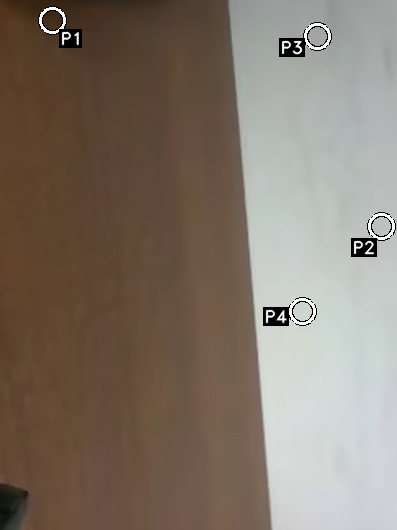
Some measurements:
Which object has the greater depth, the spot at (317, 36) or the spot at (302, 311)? the spot at (302, 311)
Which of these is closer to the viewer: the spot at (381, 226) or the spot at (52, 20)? the spot at (52, 20)
